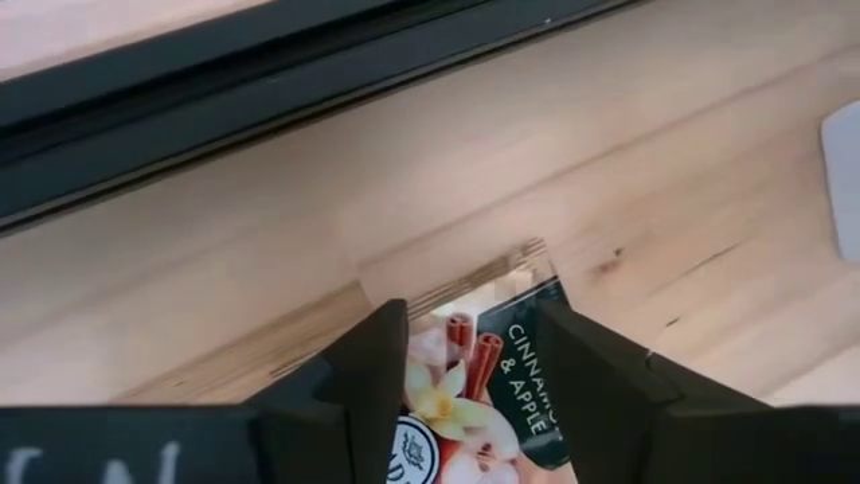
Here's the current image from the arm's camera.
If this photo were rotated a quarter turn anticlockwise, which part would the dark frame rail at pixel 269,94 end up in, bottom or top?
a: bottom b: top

a

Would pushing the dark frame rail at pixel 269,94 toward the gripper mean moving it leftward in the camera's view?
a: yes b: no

b

